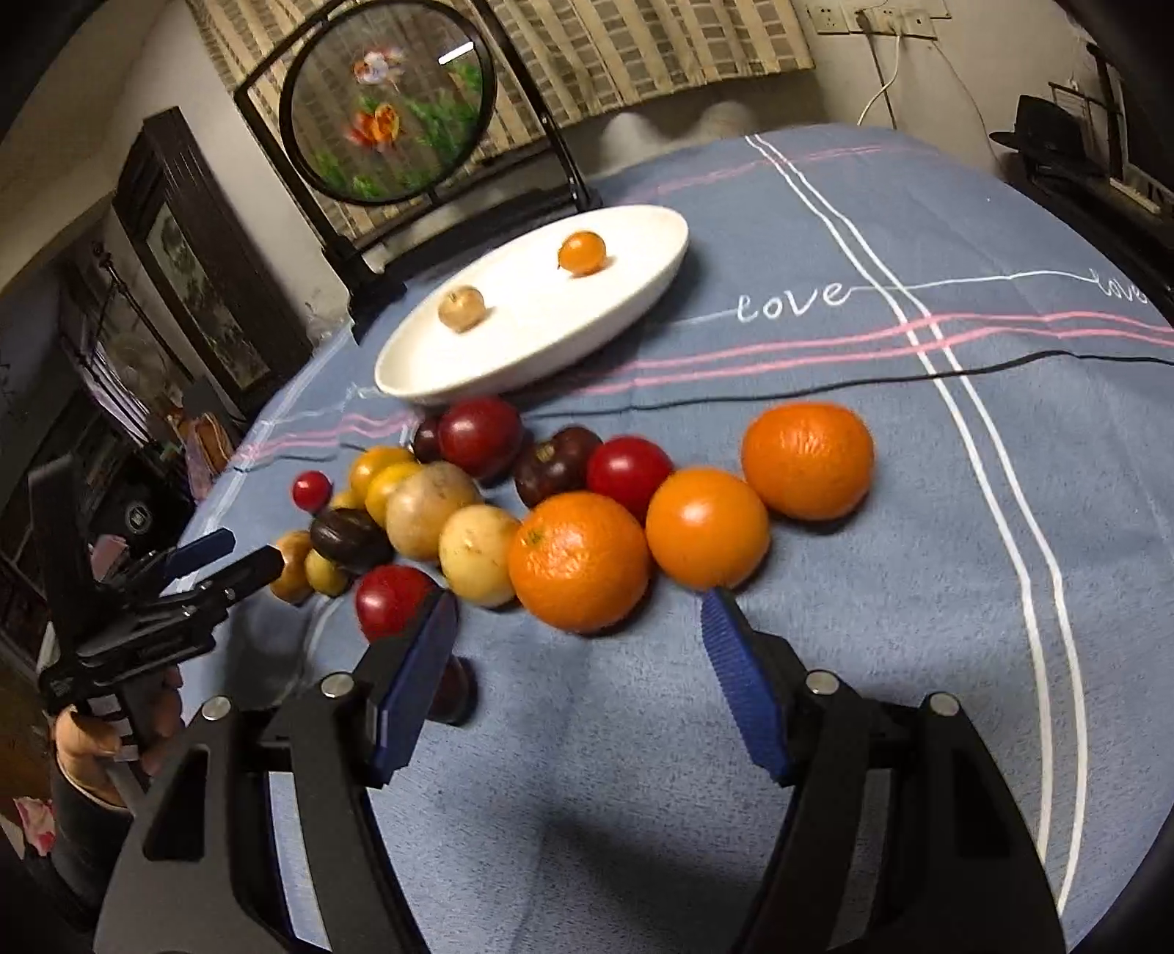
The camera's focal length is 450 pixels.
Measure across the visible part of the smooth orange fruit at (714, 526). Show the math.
True size: about 3.7 cm
Opposite edges: (646, 533), (768, 522)
Apparent size = sqrt((768 - 646)^2 + (533 - 522)^2) = 122 px
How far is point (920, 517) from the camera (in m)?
0.117
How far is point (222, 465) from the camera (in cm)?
153.1
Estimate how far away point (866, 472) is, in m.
0.115
